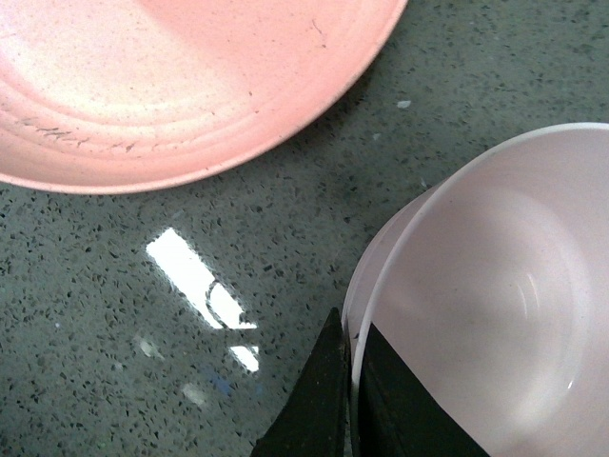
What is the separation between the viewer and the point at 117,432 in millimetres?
145

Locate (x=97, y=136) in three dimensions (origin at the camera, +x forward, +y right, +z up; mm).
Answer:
(146, -81, 37)

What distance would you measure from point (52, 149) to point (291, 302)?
108mm

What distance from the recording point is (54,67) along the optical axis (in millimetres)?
150

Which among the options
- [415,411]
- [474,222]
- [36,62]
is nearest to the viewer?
[415,411]

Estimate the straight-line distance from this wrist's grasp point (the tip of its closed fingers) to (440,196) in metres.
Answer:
0.042

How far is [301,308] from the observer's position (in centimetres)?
14.8

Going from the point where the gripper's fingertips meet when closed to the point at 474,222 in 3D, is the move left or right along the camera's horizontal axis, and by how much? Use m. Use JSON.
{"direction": "right", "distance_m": 0.050}

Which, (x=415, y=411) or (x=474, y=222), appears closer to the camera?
(x=415, y=411)

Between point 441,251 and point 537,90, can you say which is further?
point 537,90

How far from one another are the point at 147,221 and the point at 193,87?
0.185ft

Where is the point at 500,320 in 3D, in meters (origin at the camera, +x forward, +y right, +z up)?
(0.137, 0.071, -0.032)

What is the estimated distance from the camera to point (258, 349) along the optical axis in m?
0.147

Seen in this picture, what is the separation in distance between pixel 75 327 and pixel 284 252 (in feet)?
0.286

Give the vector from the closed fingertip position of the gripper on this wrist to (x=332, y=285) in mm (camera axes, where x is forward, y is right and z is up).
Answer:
(48, 3, 2)

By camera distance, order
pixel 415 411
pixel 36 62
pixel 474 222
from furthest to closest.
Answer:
pixel 36 62, pixel 474 222, pixel 415 411

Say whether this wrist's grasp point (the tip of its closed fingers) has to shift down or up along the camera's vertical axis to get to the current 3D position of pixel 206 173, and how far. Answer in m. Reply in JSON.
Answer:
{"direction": "up", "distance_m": 0.042}

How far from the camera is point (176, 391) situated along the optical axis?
14.6 cm

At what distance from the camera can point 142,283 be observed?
149mm

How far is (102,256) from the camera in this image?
0.491ft

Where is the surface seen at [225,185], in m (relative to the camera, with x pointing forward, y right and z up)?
(0.152, -0.032, 0.019)

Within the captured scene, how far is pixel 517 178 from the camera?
11.7 centimetres

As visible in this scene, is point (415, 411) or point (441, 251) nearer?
point (415, 411)

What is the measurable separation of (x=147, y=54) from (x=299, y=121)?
0.244 ft

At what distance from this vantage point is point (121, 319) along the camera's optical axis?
0.148m

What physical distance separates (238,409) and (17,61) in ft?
0.537

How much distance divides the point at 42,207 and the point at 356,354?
0.141m
